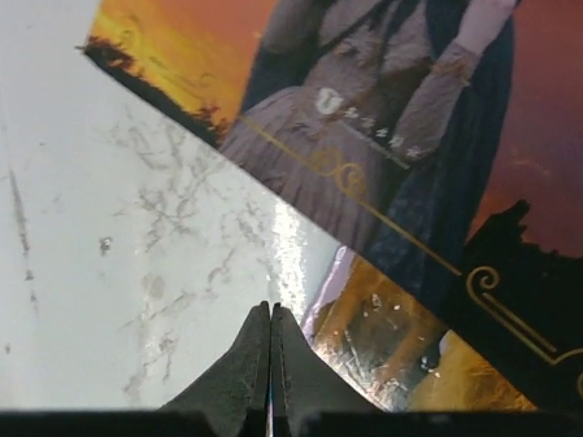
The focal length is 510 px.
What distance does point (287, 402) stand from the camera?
7.9 centimetres

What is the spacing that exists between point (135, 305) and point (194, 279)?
0.04m

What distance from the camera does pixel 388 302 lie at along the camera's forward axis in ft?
0.64

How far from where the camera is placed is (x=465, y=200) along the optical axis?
0.09 m

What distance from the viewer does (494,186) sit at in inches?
3.62

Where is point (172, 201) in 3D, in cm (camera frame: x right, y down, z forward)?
(-5.4, -0.7, 22.9)

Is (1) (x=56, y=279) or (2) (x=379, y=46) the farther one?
(1) (x=56, y=279)

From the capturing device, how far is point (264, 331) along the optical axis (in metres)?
0.12

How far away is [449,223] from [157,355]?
0.628 feet

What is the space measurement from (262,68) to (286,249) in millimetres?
115

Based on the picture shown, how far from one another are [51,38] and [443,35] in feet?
0.68

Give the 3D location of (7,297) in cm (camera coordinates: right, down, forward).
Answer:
(-16.0, 4.4, 27.7)

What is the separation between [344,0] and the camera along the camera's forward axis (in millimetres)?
99

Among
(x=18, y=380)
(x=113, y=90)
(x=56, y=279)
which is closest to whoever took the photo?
(x=113, y=90)

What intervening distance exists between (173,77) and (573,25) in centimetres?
7.9

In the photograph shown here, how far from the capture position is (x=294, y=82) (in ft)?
0.35

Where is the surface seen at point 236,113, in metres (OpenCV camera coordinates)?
(-0.012, -0.023, 0.111)

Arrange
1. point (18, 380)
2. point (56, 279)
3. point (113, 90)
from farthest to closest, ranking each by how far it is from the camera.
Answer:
point (18, 380) → point (56, 279) → point (113, 90)

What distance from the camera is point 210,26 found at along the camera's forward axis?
0.11 metres

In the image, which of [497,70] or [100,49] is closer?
[497,70]

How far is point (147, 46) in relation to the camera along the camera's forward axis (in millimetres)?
117

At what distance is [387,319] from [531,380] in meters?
0.11
